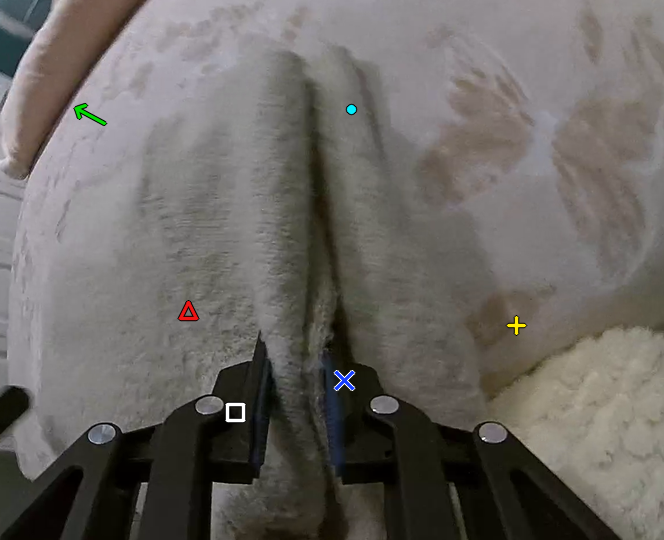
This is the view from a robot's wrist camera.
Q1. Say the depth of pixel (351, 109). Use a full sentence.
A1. The camera's distance to pixel (351, 109) comes out to 5.9 in.

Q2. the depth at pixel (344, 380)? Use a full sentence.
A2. The z-distance from the camera to pixel (344, 380) is 3.6 in.

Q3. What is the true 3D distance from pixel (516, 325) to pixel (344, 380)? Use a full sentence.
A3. The segment joining pixel (516, 325) and pixel (344, 380) has a length of 3.0 in.

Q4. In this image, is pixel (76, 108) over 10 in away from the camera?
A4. Yes

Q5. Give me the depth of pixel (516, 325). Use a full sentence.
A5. From where the picture was taken, pixel (516, 325) is about 4.9 in away.

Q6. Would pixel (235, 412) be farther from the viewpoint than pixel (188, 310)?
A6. No

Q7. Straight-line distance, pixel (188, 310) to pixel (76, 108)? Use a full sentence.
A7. The distance from pixel (188, 310) to pixel (76, 108) is 30.8 in.

